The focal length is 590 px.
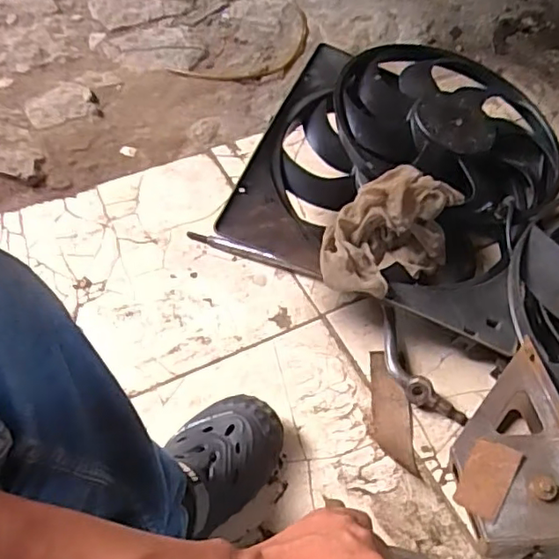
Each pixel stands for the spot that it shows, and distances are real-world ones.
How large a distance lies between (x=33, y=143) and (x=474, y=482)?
0.823 m

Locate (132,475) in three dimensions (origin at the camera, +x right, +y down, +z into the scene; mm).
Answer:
(-114, 156, 474)

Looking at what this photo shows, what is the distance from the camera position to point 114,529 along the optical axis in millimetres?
302

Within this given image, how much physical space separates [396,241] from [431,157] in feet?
0.503

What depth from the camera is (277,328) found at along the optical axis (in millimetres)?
817

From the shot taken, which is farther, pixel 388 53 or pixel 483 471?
pixel 388 53

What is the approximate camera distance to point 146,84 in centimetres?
114.6

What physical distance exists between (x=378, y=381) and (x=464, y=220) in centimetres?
26.8

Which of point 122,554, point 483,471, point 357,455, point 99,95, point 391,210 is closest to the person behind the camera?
point 122,554

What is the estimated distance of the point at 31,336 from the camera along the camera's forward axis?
0.345m

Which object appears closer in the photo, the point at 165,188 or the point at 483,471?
the point at 483,471

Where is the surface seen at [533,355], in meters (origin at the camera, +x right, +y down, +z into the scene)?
(0.300, 0.089, 0.665)

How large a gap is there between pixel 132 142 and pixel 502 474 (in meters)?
0.777

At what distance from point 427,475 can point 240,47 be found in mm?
920

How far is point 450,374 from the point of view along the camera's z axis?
75.2cm

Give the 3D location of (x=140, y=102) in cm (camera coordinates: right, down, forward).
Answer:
(-23.8, -30.7, 111.4)

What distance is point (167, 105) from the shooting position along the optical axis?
1116 millimetres

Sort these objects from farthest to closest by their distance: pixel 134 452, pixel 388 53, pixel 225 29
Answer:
pixel 225 29, pixel 388 53, pixel 134 452

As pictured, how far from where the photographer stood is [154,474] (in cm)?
49.1

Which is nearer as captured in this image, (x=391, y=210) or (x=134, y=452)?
(x=134, y=452)

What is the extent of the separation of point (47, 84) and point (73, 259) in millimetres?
392

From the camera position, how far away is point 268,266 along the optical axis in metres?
0.873

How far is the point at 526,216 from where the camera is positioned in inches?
32.13
